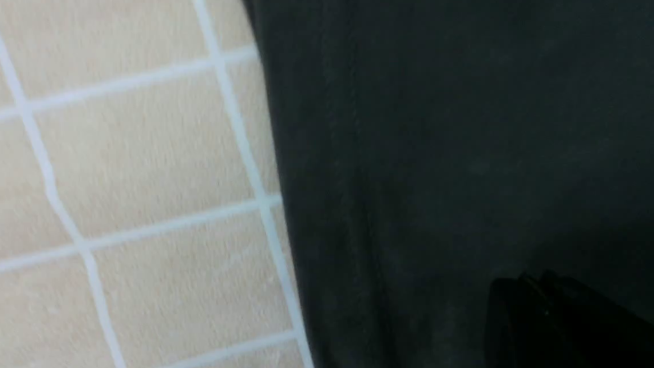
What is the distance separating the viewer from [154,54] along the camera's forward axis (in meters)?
0.126

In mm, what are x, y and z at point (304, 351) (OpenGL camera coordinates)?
(-6, -47, -145)

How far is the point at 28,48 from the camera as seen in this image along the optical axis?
12.4cm

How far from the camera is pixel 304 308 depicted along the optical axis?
0.463 feet

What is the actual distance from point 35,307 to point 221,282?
4.9 cm

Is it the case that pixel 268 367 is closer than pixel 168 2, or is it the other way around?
pixel 168 2

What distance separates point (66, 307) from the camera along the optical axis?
0.138 m

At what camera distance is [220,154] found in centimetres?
13.1

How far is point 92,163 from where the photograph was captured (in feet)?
0.428

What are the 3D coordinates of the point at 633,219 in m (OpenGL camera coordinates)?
(0.082, -0.010, -0.138)

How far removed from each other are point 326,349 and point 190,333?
0.122ft

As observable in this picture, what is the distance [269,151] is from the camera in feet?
0.433

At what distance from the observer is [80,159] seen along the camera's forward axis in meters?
0.130

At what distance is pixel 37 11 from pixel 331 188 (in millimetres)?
81

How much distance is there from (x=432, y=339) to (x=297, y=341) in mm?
37

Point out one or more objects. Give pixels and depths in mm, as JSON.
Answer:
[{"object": "shirt", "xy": [454, 147], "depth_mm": 134}]
